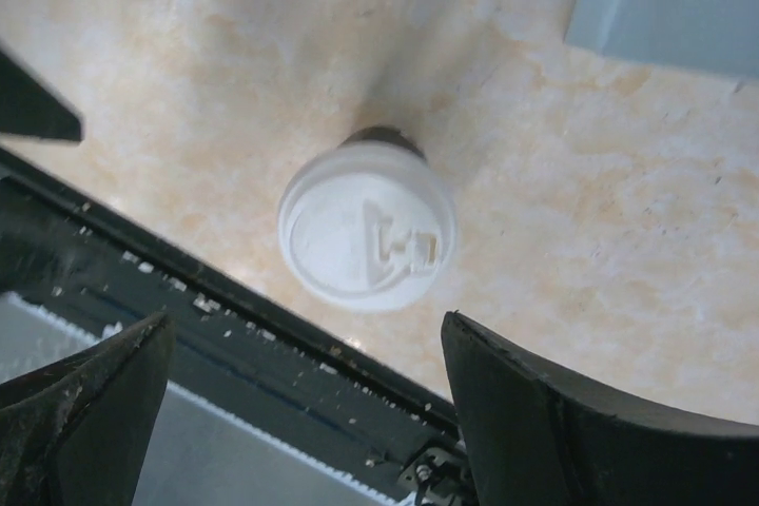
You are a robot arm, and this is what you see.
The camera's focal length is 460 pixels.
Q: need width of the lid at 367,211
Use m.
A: 0.087m.
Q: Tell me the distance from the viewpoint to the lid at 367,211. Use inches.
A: 8.3in.
